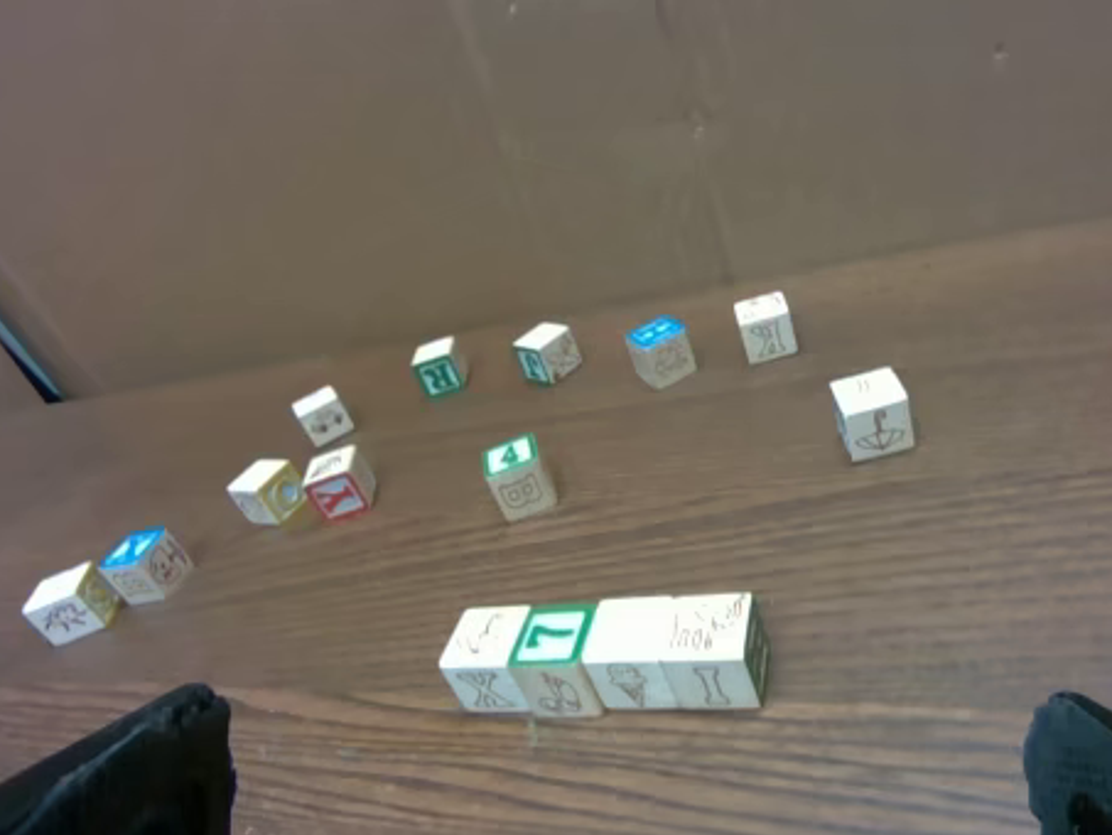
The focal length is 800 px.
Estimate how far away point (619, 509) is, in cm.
39.9
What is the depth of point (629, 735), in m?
0.286
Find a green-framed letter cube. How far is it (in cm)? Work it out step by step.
Location: (548, 674)
Endpoints: (550, 605), (557, 715)
Apparent size = sqrt((557 - 550)^2 + (715 - 605)^2) = 110 px
Real size: about 4.1 cm
Depth = focal length * real size / apparent size = 800 * 4.1 / 110 = 29.8 cm
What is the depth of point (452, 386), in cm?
57.7
